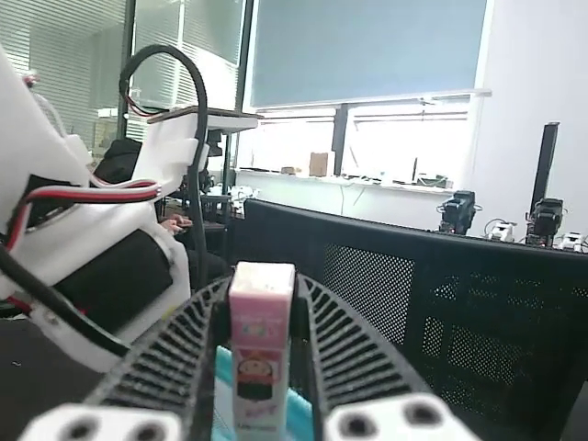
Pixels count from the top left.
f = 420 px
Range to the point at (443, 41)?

246.4 cm

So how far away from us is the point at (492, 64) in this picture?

229.8 cm

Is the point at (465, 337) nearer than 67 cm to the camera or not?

yes

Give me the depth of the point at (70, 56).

273.8 cm

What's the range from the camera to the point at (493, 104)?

231.3 cm

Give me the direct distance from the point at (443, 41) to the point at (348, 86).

66.6 cm

